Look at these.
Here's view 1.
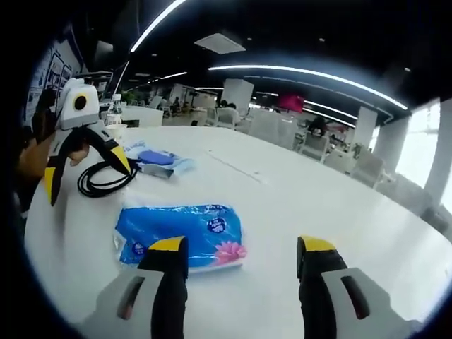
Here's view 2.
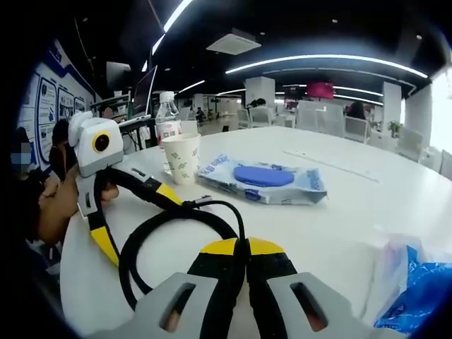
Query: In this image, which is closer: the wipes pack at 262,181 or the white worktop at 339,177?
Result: the wipes pack
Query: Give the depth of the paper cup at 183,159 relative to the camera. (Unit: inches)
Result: approx. 9.3 inches
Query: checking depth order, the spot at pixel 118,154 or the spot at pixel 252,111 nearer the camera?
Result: the spot at pixel 118,154
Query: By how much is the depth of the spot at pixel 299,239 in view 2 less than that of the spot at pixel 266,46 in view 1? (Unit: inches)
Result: 94.0 inches
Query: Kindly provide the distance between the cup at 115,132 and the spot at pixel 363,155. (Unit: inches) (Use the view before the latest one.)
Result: approx. 105.9 inches
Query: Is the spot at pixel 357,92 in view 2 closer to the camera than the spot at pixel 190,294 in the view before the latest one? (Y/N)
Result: N
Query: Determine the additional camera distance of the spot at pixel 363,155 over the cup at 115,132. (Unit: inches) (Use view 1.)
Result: approx. 58.1 inches
